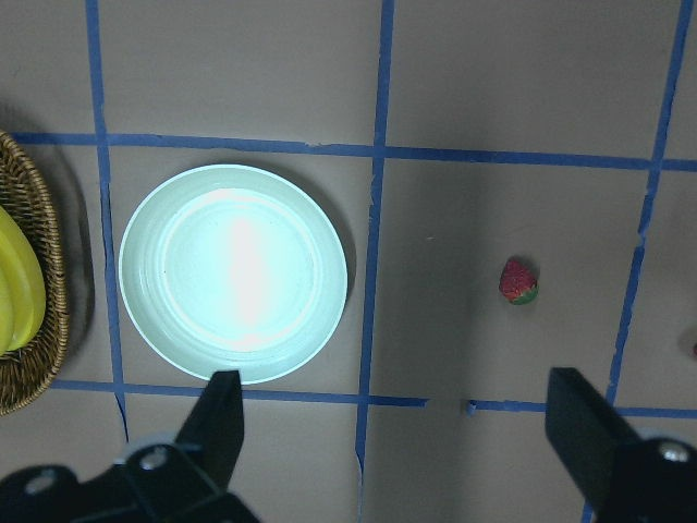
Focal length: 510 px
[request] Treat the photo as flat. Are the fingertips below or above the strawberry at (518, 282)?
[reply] In the photo, the fingertips are below the strawberry at (518, 282).
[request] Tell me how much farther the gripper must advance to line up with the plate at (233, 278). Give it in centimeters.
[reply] 29.6 centimeters in the pointing direction.
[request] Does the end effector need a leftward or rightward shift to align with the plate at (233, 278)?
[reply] Hmm, left.
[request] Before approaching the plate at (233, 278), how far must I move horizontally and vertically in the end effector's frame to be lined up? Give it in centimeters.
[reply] The alignment correction needed for the plate at (233, 278) in gripper coordinates is 13.0 centimeters left and 4.0 centimeters down.
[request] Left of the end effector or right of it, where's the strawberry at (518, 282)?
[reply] It's right for the strawberry at (518, 282).
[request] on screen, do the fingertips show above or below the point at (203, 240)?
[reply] In the shot, the fingertips are below the point at (203, 240).
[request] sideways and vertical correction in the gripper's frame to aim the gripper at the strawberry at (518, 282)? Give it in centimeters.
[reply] It's 12.1 centimeters right and 3.9 centimeters down in the gripper's frame.
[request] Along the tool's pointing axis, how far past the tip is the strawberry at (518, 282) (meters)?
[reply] Something like 0.280 meters.
